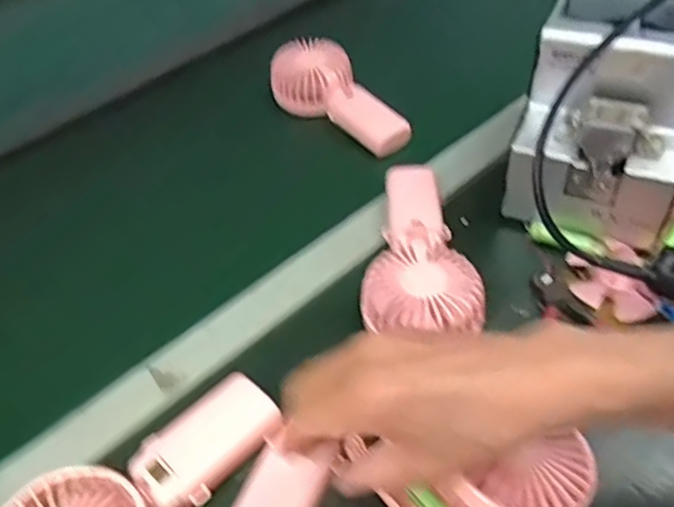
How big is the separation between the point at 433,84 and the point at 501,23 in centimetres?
29.4

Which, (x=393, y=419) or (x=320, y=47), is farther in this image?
(x=320, y=47)

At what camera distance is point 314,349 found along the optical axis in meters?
0.48

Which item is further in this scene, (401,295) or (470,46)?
(470,46)

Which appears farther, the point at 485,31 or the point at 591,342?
the point at 485,31

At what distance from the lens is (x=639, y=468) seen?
404mm

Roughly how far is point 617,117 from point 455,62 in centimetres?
137.0

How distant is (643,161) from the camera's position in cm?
45.2

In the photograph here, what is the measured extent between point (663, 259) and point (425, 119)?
1551mm

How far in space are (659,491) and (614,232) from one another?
0.19 m

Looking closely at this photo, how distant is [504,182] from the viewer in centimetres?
52.2

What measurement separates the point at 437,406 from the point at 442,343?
0.03 meters

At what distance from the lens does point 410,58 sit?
6.051 ft

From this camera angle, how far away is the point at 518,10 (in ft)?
5.02

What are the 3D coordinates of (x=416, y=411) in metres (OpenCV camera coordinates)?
(0.034, 0.068, 0.272)

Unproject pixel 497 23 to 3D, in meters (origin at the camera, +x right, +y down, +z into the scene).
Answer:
(0.410, -0.587, 1.601)

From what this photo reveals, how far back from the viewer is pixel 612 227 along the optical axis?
49.4 centimetres

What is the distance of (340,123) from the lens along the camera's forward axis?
2.094 ft

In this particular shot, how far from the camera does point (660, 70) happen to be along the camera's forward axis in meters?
0.45

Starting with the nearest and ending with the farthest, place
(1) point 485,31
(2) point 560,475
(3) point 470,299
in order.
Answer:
(2) point 560,475 → (3) point 470,299 → (1) point 485,31

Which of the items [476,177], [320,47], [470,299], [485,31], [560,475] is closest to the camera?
[560,475]

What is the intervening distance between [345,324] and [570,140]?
8.80 inches

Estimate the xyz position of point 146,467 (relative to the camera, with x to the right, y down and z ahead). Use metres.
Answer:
(-0.115, 0.129, 0.380)
